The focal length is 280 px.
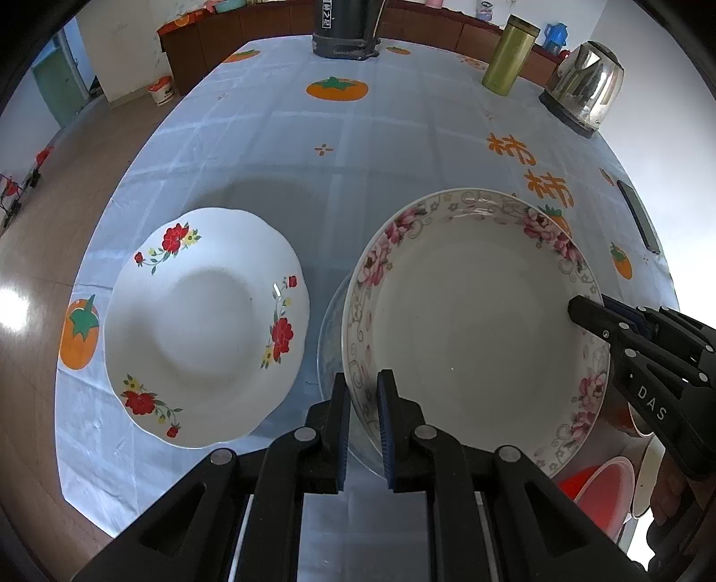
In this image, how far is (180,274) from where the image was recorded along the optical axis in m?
0.195

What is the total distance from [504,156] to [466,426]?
33.1 cm

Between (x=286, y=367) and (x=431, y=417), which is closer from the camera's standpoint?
(x=431, y=417)

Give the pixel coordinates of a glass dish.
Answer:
(329, 340)

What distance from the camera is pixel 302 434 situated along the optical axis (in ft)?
0.248

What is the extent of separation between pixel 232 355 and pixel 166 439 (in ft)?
0.264

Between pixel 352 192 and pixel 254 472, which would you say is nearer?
pixel 254 472

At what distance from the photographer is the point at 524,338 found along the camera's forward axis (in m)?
0.154

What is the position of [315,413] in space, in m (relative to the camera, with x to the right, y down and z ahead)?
(-0.016, 0.038, 0.092)

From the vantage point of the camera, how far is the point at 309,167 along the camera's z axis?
0.247 metres

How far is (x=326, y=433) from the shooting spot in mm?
80

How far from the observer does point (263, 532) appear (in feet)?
0.131

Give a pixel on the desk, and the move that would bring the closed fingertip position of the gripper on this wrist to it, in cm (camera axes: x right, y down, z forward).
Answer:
(269,148), offset (-10.1, -21.2, 12.5)

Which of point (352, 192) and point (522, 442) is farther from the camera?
point (352, 192)

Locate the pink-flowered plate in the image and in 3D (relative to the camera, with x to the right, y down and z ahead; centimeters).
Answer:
[475, 314], at (6.7, 0.3, 15.2)

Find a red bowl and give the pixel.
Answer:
(595, 493)

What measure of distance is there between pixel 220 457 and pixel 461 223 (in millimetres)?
166

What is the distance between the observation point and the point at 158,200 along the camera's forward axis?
227 millimetres

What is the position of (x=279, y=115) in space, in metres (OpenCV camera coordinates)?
(-0.104, -0.247, 0.278)

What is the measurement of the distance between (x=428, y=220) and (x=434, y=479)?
12.9cm

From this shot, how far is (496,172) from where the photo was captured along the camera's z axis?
0.272m
